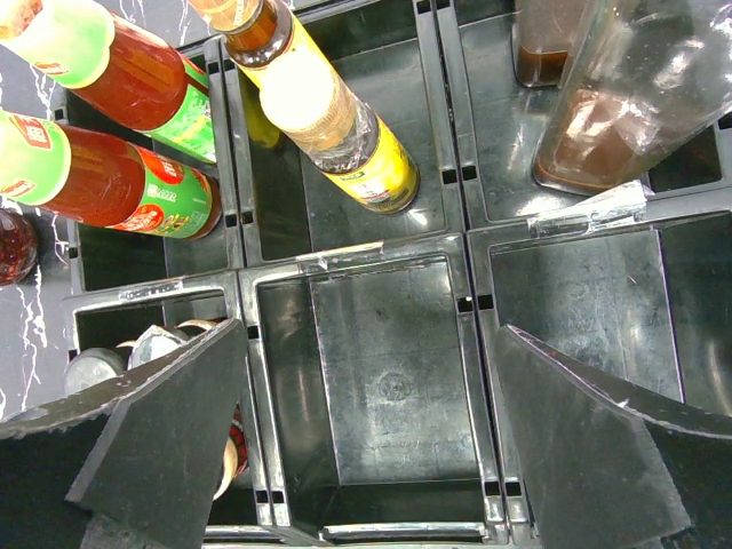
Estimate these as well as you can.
Prompt: How far ahead, along the approach direction, is the yellow-labelled bottle at pixel [337, 120] from the gripper fingers? Answer in inches.
Response: 2.8

Prompt: Verify: TCP axis passes within 0.63 in of the yellow-labelled bottle at pixel [337, 120]. (Y/N)
Response: N

